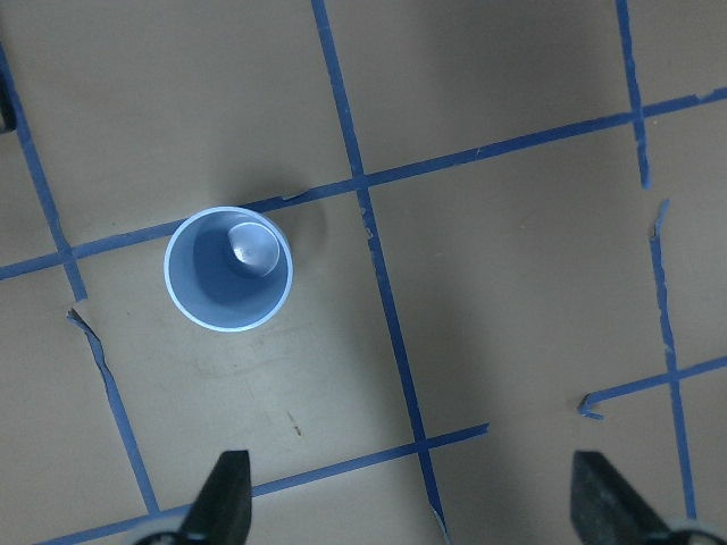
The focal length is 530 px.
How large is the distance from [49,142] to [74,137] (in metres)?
0.02

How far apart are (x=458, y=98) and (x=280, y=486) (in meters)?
0.37

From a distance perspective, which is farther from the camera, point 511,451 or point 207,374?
point 511,451

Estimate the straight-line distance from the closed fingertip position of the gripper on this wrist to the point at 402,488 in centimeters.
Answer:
34.9

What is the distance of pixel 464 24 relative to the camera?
0.42m

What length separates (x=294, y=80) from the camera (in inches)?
16.33

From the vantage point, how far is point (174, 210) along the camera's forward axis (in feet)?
1.39

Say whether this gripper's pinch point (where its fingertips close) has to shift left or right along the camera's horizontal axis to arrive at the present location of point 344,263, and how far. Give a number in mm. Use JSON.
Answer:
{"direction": "left", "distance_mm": 31}

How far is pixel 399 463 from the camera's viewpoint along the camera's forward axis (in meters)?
0.48

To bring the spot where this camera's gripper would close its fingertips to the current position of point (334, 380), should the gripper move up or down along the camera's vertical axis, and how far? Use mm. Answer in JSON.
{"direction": "down", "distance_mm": 35}

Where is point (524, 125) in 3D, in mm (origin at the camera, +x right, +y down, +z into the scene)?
(131, -124, 437)

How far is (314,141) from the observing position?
42.4 cm

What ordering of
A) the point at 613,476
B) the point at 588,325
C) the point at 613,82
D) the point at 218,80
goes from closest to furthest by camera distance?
the point at 613,476 → the point at 218,80 → the point at 613,82 → the point at 588,325

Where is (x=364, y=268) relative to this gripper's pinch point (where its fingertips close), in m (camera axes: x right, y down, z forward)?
(-0.015, -0.063, 0.284)

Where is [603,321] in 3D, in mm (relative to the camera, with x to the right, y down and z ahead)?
(212, 42, 472)

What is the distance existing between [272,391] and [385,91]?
26.8 centimetres

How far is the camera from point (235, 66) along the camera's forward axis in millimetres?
409

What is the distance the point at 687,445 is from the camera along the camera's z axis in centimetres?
50.0

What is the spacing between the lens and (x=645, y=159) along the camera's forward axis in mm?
452

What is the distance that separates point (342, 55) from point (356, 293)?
0.19 m

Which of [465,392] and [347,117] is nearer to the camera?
[347,117]

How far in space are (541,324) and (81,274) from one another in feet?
1.28

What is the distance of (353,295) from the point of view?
447 millimetres

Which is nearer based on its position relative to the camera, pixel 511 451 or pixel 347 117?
pixel 347 117

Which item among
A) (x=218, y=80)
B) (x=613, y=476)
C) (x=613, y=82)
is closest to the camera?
(x=613, y=476)

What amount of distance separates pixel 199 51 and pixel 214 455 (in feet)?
1.09

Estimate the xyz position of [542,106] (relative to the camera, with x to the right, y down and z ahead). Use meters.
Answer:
(0.146, -0.140, 0.436)
